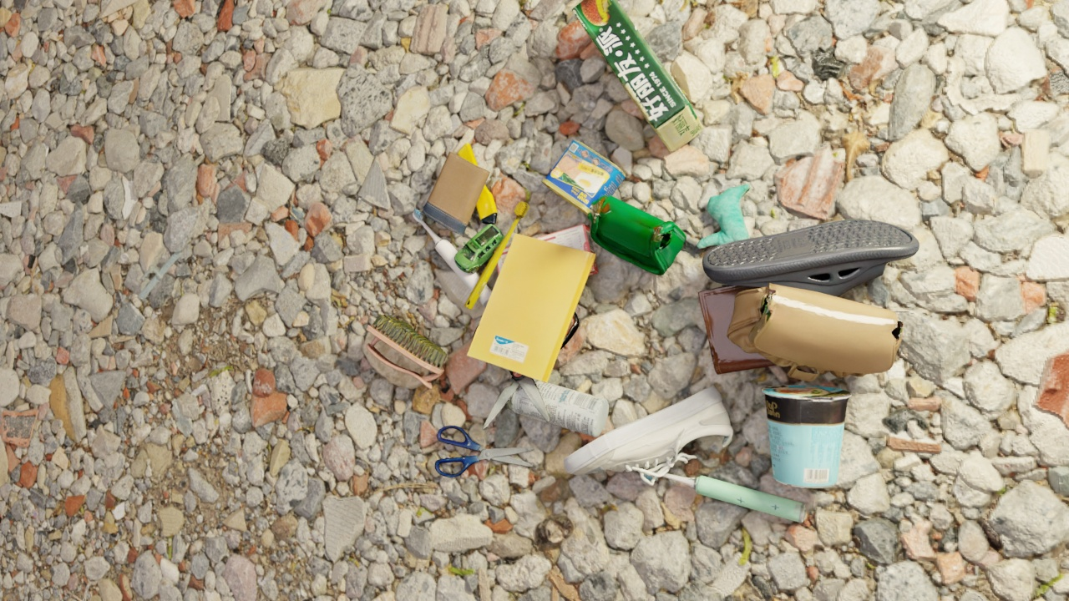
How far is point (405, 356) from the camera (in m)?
1.218
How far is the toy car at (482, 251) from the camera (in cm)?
122.7
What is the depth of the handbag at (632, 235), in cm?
109.8
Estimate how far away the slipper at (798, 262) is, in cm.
102.4
